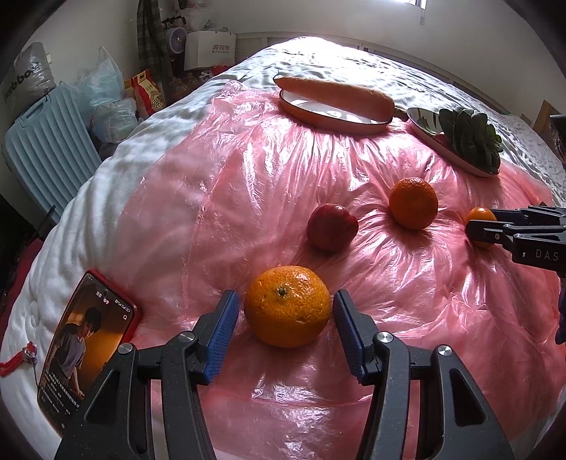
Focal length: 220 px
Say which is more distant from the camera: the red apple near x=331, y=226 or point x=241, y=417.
red apple near x=331, y=226
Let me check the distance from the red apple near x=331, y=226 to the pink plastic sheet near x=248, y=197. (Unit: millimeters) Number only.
61
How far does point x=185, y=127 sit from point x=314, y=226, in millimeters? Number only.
199
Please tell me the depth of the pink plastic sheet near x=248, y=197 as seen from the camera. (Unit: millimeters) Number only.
150
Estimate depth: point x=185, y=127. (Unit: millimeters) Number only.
214
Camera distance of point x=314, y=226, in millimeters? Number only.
137
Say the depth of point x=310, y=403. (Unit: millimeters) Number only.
84
